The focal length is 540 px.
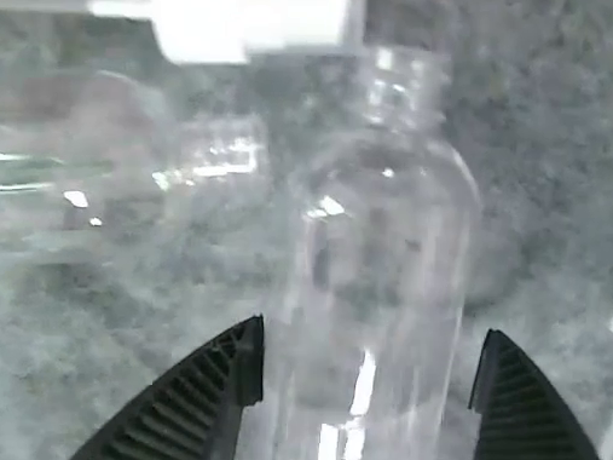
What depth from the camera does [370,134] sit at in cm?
13.1

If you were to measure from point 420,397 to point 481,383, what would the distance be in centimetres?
3.8

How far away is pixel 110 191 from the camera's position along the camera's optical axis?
0.475 ft

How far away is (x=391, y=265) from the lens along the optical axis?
13.9 centimetres

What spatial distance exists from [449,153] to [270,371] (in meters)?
0.07

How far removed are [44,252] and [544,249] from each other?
0.434 feet

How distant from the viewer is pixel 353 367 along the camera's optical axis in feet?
0.48

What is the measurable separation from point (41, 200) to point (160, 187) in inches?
1.33

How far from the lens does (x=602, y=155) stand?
12.4 cm

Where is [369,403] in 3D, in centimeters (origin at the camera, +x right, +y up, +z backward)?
(1.7, -4.8, -14.9)

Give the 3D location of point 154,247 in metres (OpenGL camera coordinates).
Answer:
(-0.041, -0.005, -0.147)

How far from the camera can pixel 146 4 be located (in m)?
0.13

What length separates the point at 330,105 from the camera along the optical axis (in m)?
0.13

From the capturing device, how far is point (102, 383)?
16.2cm

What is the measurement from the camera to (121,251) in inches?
5.87

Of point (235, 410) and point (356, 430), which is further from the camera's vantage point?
point (356, 430)

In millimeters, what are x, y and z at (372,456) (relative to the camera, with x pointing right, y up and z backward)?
(19, -65, -154)

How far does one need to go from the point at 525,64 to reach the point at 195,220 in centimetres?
8.8
